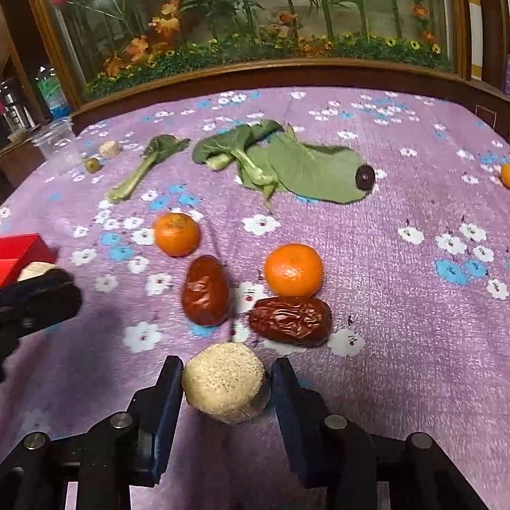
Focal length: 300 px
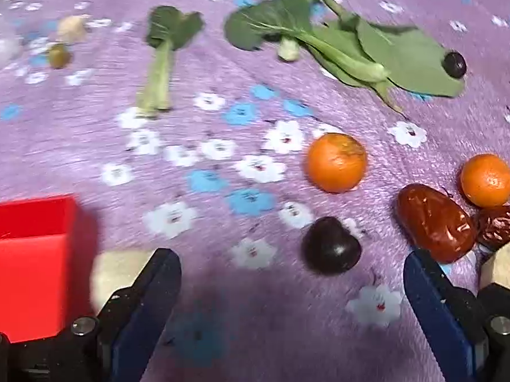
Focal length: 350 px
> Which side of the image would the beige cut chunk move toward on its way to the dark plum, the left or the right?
right
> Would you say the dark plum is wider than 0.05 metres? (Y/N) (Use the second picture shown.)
N
